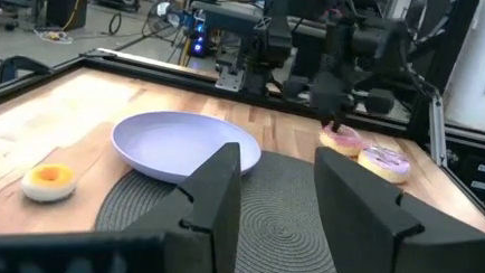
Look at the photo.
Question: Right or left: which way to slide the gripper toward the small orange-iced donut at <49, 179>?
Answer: left

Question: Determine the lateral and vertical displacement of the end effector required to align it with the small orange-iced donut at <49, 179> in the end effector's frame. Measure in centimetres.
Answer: left by 21.1; down by 14.5

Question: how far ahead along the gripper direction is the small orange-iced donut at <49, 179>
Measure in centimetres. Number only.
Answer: 21.2

